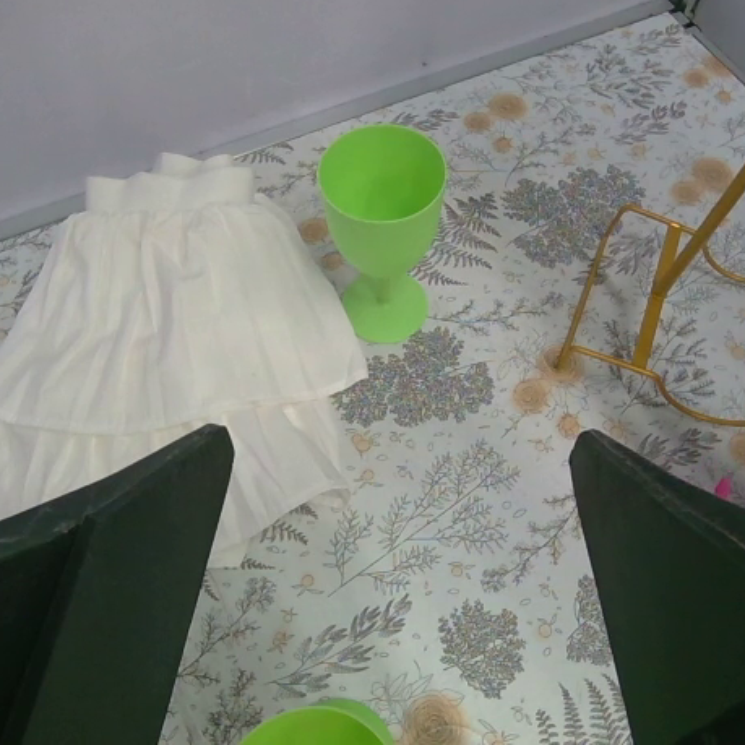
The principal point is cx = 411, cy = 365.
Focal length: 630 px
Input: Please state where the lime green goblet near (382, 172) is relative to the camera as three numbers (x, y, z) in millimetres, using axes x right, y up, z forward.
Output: (-19, 135, 445)
